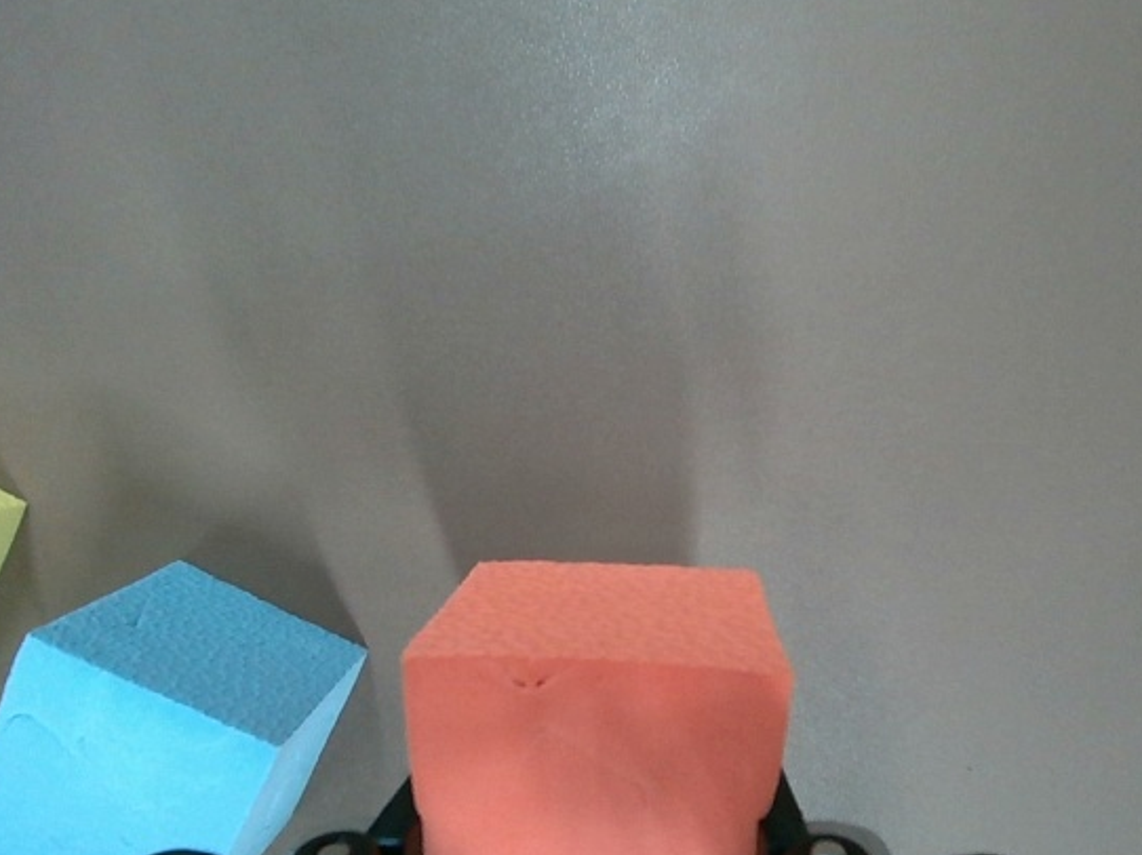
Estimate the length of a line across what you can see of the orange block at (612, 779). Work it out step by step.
Actual span ≈ 5.5 cm
Opposite edges: (414, 779), (776, 779)
Span in pixels = 776 − 414 = 362 px
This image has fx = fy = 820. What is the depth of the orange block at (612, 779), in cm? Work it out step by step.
Depth = focal length × actual span / span in pixels = 820 × 5.5 / 362 = 12.5 cm
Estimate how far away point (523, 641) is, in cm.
12.5
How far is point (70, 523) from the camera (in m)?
0.230
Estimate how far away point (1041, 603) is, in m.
0.235
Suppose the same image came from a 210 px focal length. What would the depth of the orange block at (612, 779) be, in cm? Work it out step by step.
Depth = focal length × actual span / span in pixels = 210 × 5.5 / 362 = 3.2 cm
